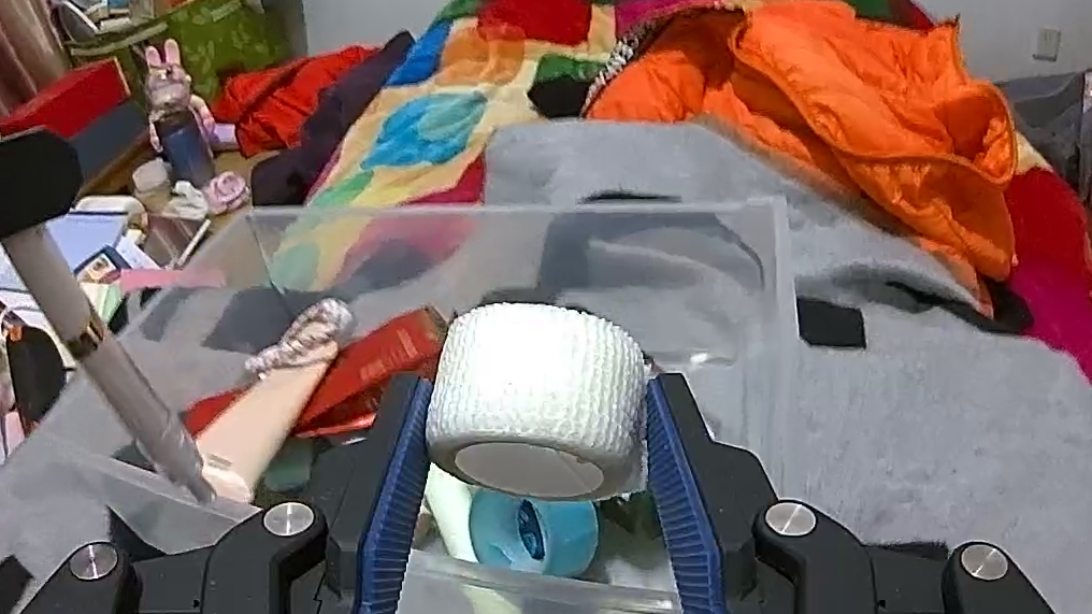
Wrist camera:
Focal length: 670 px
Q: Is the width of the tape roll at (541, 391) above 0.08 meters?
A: No.
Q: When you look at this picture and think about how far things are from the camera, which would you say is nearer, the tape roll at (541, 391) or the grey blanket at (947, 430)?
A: tape roll
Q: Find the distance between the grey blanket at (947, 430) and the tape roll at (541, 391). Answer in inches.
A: 7.9
